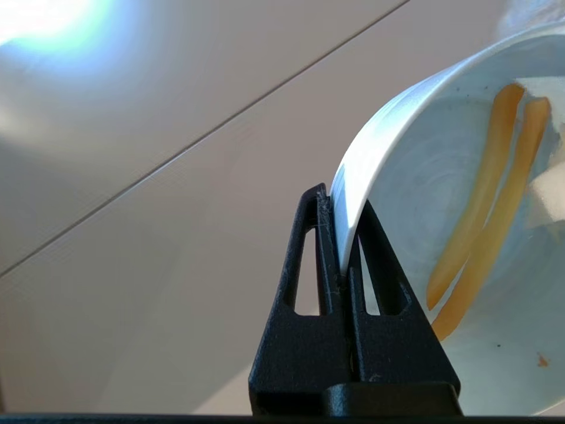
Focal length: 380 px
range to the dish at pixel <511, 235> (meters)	0.187
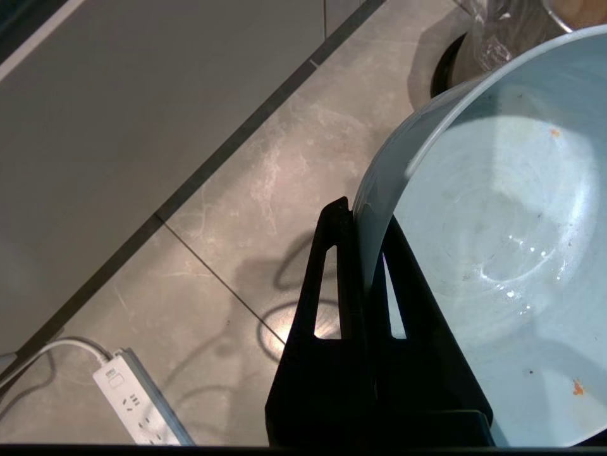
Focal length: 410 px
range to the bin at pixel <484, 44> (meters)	0.441
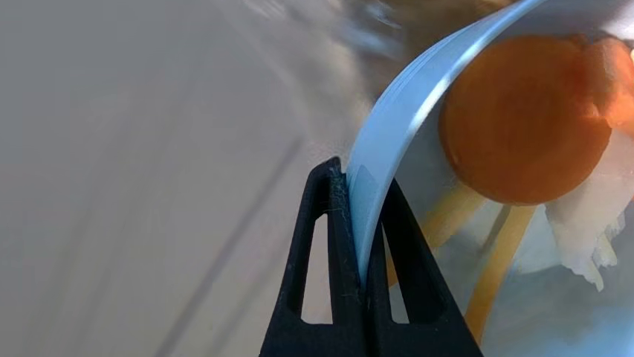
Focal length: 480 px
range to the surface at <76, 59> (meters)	0.261
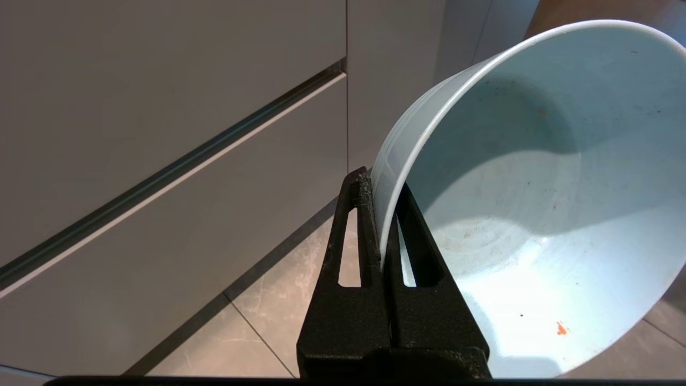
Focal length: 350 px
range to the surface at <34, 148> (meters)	0.311
